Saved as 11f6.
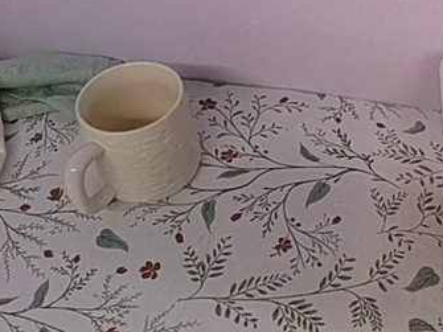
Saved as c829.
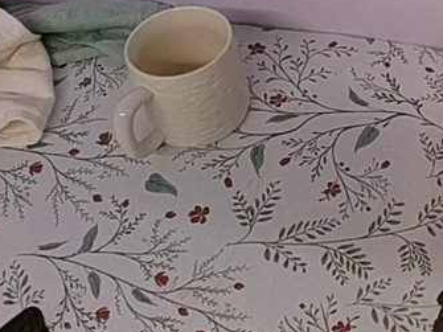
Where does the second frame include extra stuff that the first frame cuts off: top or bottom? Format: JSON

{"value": "bottom"}

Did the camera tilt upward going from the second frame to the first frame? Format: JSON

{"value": "yes"}

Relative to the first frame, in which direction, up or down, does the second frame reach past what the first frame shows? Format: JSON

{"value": "down"}

